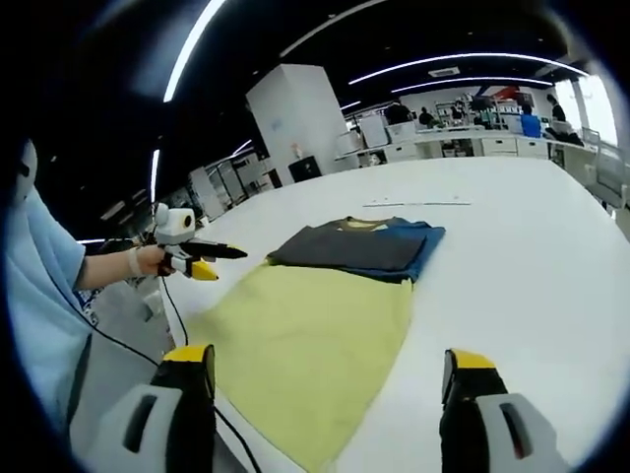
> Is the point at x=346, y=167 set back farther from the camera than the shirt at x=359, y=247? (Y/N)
Y
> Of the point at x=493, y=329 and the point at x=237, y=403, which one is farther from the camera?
The point at x=237, y=403 is further away.
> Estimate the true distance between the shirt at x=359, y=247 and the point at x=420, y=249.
They're about 10.8 cm apart.
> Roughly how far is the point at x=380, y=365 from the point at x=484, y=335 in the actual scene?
~11.1 cm
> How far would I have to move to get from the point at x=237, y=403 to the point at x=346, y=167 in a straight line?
Straight line: 318.1 cm.
